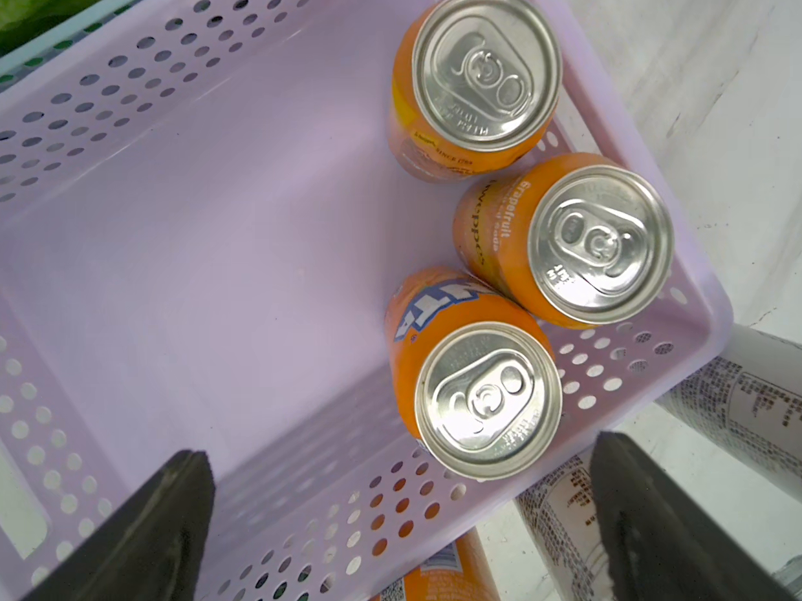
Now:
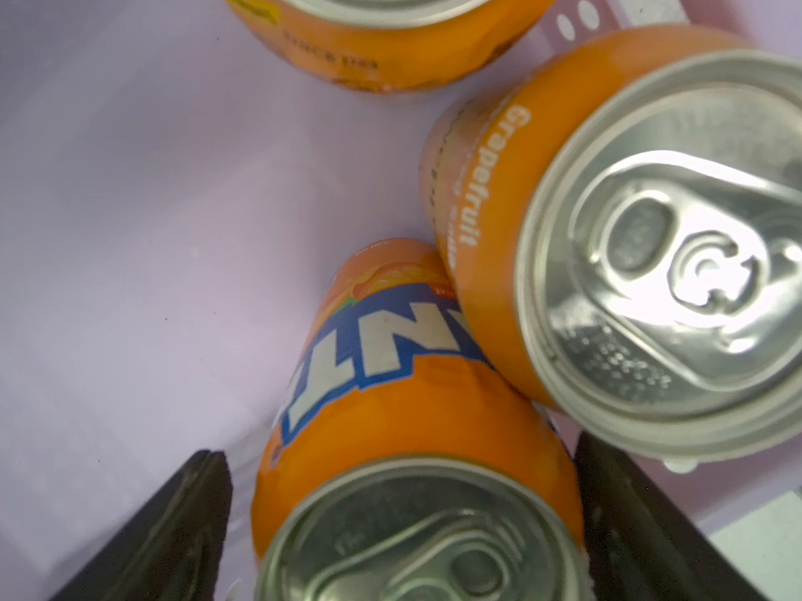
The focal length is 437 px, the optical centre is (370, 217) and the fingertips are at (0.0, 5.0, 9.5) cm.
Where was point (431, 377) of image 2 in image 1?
[486, 299]
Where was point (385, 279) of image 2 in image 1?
[444, 277]
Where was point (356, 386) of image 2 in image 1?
[452, 303]
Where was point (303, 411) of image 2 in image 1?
[425, 318]
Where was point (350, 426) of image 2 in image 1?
[447, 314]
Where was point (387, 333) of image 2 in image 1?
[453, 288]
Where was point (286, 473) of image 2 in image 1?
[422, 340]
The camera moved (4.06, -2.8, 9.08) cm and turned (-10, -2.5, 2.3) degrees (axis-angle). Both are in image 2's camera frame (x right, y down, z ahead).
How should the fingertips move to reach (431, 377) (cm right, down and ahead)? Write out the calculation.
Match in image 1: (486, 299)
Lens distortion: small
Corrected for the turn = (486, 299) rotated by (10, 2.5, -2.3) degrees = (506, 217)
Parallax in y = 217 - 377 = -160 px
Pixels from centre = 217 - 217 = 0 px
Depth = (focal length × move down - pixels from centre × move ahead) / parallax = (437 × (-2.8) - 0 × 9.08) / (-160) = (-1223.6 - 0) / (-160) = -1223.6 / (-160) = 7.6 cm
Right of the camera ≈ 1.1 cm
Down from the camera ≈ 2.6 cm
Offset = (right, down, depth) - fingertips = (1.1, 2.6, 7.6) - (0.0, 5.0, 9.5) = (1.1, -2.4, -1.9) cm
Is that point where the fingertips would close? no
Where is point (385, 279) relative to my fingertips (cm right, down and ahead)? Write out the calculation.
Match in image 1: (444, 277)
Lens distortion: small
Corrected for the turn = (444, 277) rotated by (10, 2.5, -2.3) degrees = (464, 197)
Parallax in y = 197 - 279 = -82 px
Pixels from centre = 197 - 217 = -20 px
Depth = (focal length × move down - pixels from centre × move ahead) / parallax = (437 × (-2.8) - (-20) × 9.08) / (-82) = (-1223.6 - (-181.6)) / (-82) = -1042 / (-82) = 12.7 cm
Right of the camera = (x - centre x) × depth / focal length = (385 - 370) × 12.7 / 437 = 0.4 cm
Down from the camera = (y - centre y) × depth / focal length = (279 - 217) × 12.7 / 437 = 1.8 cm
Offset = (right, down, depth) - fingertips = (0.4, 1.8, 12.7) - (0.0, 5.0, 9.5) = (0.4, -3.2, 3.2) cm
Is that point where the fingertips would close? no
